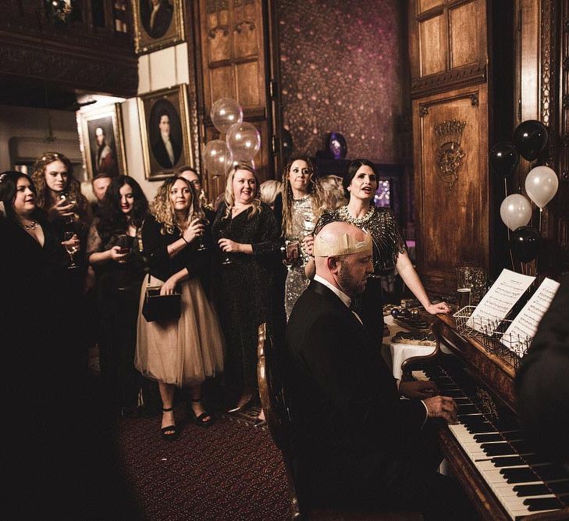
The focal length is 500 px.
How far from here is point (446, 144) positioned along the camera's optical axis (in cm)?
462

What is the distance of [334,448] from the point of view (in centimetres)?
176

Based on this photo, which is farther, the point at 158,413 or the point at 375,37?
the point at 375,37

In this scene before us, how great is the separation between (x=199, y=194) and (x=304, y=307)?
9.87 feet

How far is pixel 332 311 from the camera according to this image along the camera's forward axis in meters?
1.78

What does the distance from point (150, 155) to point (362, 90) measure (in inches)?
176

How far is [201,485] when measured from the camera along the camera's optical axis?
302 cm

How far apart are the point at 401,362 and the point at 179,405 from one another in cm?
232

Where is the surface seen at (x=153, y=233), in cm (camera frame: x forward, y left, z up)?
(380, 99, 21)

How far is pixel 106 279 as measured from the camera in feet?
13.5

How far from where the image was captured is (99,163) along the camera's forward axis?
7480 millimetres

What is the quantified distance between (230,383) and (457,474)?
297cm

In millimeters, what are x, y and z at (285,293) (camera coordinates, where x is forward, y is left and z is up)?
(4047, -6, -264)

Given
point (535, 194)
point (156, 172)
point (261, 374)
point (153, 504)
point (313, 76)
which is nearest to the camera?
point (261, 374)

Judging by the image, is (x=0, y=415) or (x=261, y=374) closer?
(x=0, y=415)

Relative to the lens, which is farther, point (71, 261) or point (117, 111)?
point (117, 111)

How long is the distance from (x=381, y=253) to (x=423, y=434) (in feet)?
4.59

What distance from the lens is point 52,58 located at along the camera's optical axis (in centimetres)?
618

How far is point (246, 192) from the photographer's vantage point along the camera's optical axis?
3904mm

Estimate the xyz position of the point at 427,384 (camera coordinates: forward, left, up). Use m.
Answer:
(2.12, -0.60, -0.52)

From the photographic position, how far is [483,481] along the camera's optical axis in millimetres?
1470

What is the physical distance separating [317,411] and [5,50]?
19.6ft

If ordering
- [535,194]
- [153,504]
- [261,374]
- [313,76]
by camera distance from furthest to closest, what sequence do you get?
1. [313,76]
2. [535,194]
3. [153,504]
4. [261,374]
